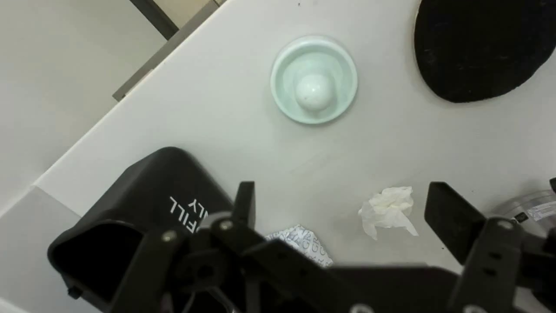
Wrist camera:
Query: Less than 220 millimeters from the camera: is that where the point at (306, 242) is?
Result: nope
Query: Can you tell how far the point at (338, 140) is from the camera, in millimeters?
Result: about 425 millimeters
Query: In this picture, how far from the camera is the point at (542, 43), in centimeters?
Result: about 33.2 centimeters
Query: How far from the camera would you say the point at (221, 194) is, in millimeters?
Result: about 461 millimeters
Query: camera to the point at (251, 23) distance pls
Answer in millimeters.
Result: about 351 millimeters
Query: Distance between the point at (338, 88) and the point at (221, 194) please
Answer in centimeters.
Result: about 22.1 centimeters
